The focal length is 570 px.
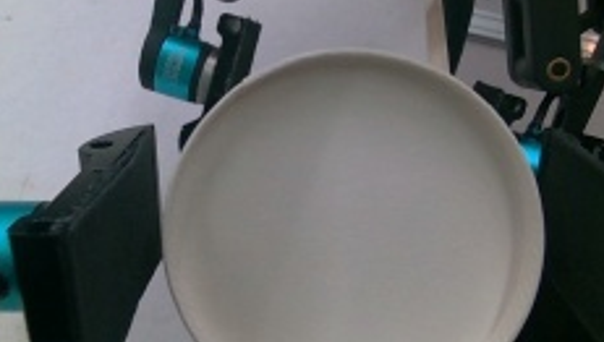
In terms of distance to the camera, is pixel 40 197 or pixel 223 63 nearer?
pixel 223 63

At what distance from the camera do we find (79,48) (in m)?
0.261

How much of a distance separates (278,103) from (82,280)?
0.127 feet

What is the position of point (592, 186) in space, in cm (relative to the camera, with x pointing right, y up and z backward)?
(4.5, -0.2, -8.9)

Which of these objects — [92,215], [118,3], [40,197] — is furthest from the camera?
[118,3]

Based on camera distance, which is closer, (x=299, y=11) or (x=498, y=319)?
(x=498, y=319)

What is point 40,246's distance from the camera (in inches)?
2.79

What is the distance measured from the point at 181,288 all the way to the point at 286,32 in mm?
215

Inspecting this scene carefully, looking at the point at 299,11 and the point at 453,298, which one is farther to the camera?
the point at 299,11

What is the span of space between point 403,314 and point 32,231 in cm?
5.5

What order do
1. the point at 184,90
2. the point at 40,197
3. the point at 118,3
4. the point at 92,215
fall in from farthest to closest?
the point at 118,3
the point at 40,197
the point at 184,90
the point at 92,215

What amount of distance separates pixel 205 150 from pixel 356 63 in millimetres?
27

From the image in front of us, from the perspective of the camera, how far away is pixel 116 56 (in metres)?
0.261

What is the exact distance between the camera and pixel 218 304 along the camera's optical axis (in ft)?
0.288

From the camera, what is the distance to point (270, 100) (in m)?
0.090

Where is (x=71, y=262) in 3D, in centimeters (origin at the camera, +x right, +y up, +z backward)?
(-3.0, -1.2, -7.2)

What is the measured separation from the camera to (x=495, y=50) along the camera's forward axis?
109.5 centimetres

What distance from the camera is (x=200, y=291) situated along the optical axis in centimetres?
8.8

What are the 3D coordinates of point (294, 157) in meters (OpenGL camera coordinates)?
(-0.001, 0.002, -0.090)

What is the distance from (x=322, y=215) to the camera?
89mm

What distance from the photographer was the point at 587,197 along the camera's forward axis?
90 mm
